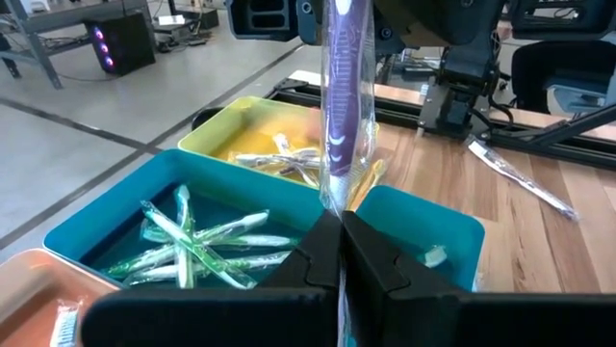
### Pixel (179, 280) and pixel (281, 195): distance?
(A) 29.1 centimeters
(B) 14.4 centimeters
(B)

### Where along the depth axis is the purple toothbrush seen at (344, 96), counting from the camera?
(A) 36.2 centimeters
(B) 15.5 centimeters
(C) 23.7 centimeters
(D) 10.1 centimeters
(D)

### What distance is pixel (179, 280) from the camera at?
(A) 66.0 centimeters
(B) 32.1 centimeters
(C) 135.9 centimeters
(B)

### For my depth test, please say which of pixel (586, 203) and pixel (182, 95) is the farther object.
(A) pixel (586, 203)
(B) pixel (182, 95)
(B)

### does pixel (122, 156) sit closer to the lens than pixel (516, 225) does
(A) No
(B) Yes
(A)

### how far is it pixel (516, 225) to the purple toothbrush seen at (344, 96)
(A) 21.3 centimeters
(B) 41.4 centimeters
(B)

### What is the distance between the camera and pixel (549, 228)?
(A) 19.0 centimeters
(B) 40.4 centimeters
(B)

